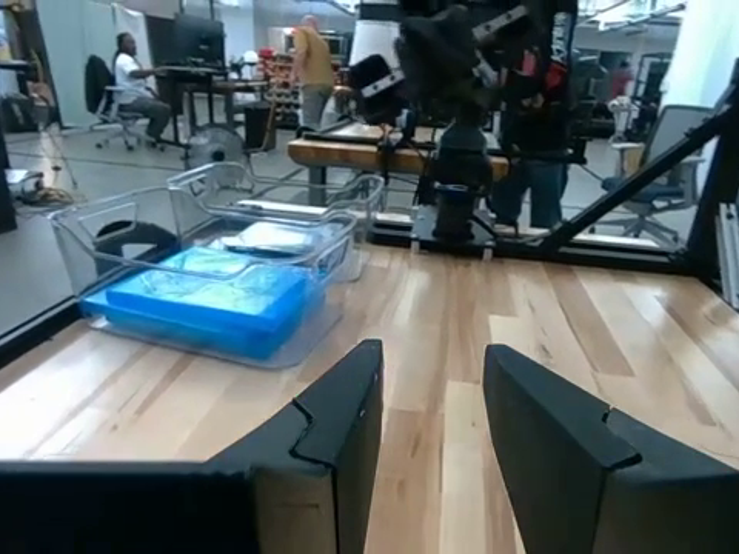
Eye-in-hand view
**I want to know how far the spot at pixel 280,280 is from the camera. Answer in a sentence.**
From the lens, the spot at pixel 280,280 is about 21.0 inches away.

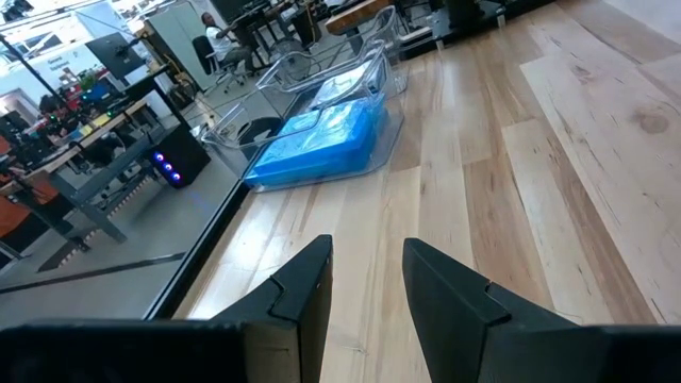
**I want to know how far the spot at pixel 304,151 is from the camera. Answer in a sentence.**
From the lens, the spot at pixel 304,151 is about 18.8 inches away.

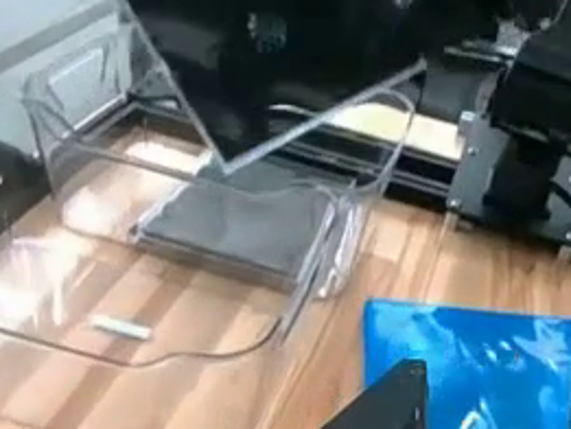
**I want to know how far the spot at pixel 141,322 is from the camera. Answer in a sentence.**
From the lens, the spot at pixel 141,322 is about 20.4 inches away.

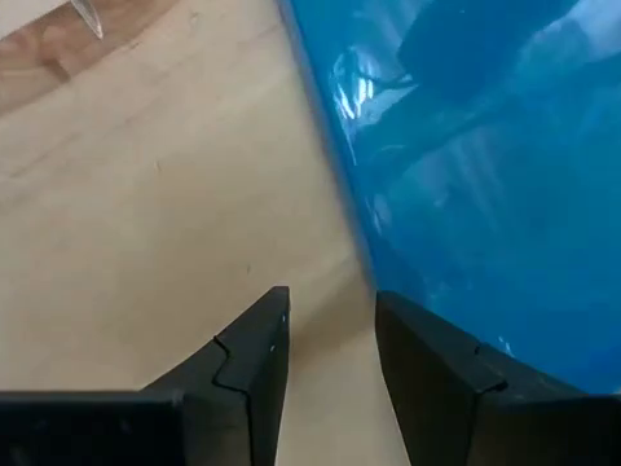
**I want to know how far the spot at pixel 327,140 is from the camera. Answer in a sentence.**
From the lens, the spot at pixel 327,140 is about 4.8 inches away.

